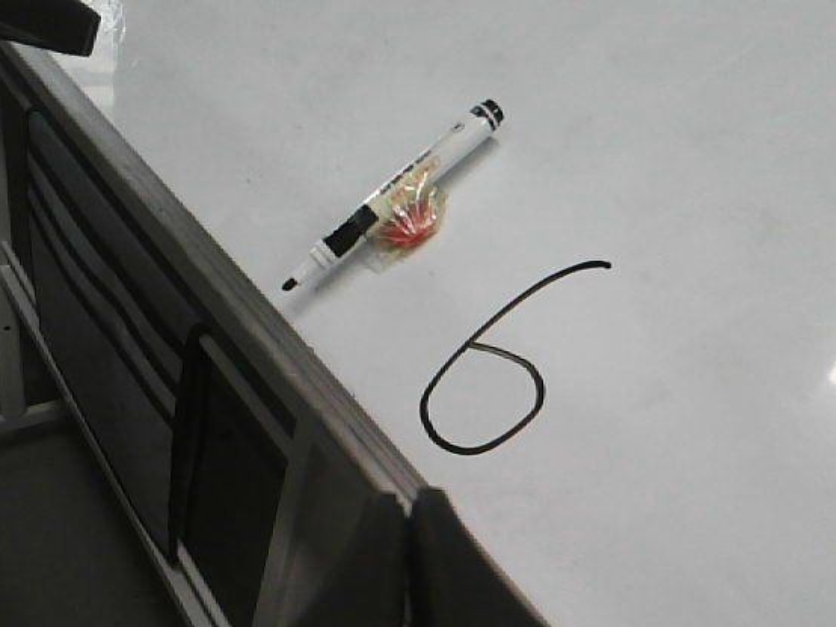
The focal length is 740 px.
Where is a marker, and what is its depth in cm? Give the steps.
Position in the image: (483, 119)
Opposite edges: (284, 290), (498, 107)
Apparent size = √((498 - 284)² + (290 - 107)²) = 282 px
Physical size ≈ 14.6 cm
Distance from the camera = focal length × physical size / apparent size = 740 × 14.6 / 282 = 38.3 cm
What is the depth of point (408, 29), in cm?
44.1
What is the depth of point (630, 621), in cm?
27.0
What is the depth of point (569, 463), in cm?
30.0
